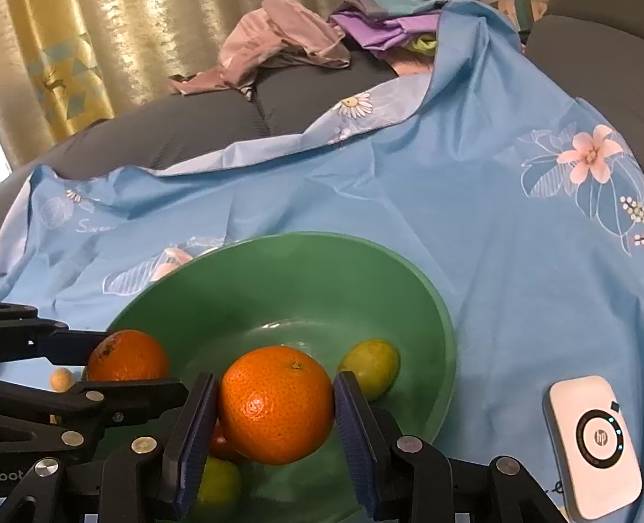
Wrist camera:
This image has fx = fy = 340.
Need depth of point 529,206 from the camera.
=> 388 mm.
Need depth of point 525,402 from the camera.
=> 183 mm.
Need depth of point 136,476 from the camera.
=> 55 mm.
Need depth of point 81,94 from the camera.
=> 801 mm.
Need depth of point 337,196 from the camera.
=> 453 mm.
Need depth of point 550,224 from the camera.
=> 349 mm.
